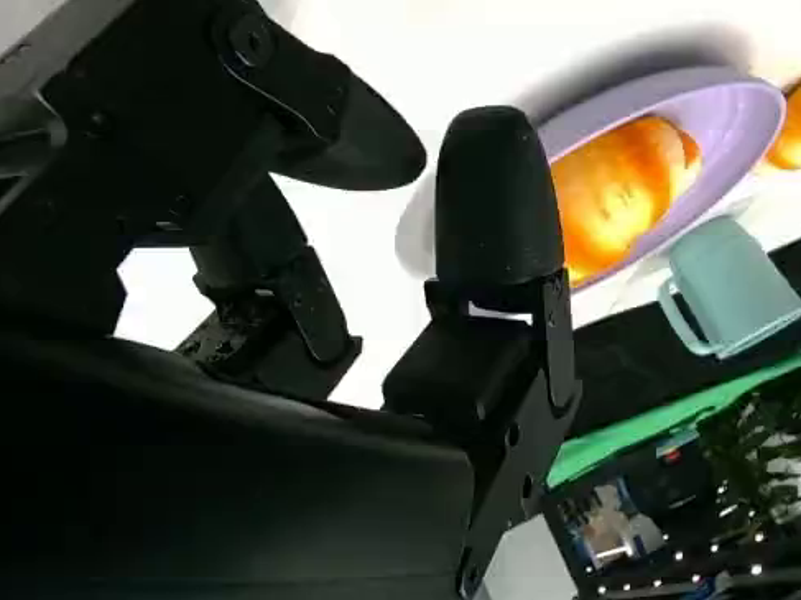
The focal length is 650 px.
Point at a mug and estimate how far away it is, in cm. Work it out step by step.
Pixel: (739, 296)
Opposite edges: (672, 328), (768, 256)
Size in pixels = √((768 − 672)² + (328 − 256)²) = 120 px
True size ≈ 9.8 cm
Depth = focal length × true size / size in pixels = 650 × 9.8 / 120 = 53.1 cm
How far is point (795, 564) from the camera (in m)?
4.067
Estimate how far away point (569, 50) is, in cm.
23.5
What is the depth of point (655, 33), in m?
0.250
